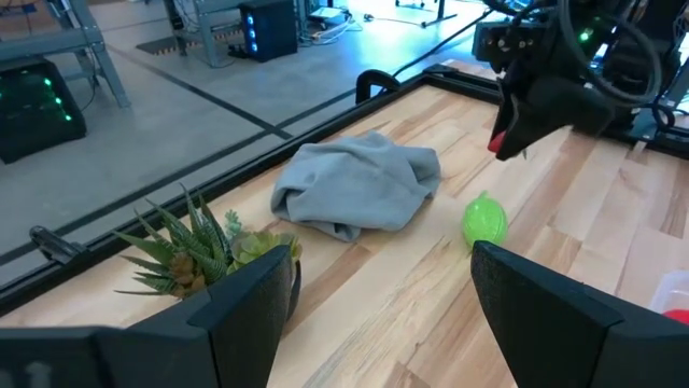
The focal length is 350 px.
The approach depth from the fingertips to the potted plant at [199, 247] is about 15.1 cm.
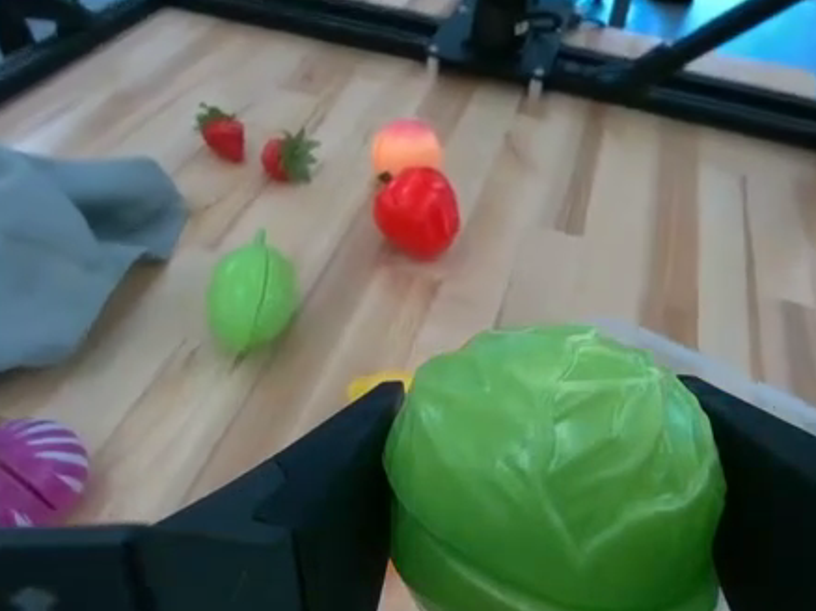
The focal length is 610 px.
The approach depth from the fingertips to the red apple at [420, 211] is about 29.7 cm.
